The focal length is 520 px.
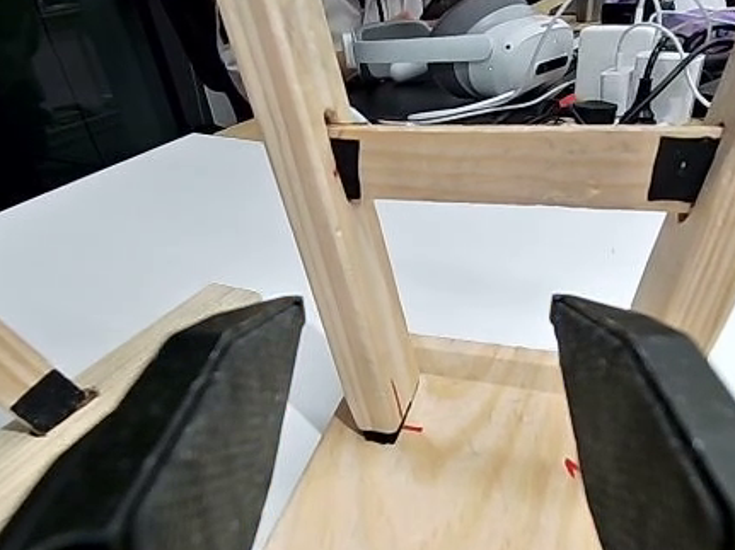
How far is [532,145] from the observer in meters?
0.152

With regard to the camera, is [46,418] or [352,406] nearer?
[352,406]

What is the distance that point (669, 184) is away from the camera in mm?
144

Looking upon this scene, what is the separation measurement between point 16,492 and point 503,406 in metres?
0.210

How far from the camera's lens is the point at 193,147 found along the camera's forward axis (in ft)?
2.085

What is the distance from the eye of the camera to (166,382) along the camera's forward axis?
0.067 meters

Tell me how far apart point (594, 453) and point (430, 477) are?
0.121 meters

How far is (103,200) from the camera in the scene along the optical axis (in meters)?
0.527

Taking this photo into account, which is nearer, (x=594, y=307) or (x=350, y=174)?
(x=594, y=307)

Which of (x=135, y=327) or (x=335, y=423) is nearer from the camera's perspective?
(x=335, y=423)

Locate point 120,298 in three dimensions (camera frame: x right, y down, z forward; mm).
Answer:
(-164, 16, 370)

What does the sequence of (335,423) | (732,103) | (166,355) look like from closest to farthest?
(166,355), (732,103), (335,423)

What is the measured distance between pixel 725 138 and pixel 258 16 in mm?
136

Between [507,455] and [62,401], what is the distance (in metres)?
0.205

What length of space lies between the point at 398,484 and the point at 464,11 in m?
0.543

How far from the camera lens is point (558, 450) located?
19.0 cm

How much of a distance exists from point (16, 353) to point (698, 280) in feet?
0.876

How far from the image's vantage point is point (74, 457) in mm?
60

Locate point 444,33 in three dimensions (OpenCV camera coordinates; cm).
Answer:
(8.7, -27.3, 57.9)

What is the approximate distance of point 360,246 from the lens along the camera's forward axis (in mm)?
187

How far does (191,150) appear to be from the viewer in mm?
624

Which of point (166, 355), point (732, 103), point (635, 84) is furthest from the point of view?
point (635, 84)

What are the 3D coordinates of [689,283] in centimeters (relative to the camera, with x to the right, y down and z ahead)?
(9.5, 0.3, 14.4)
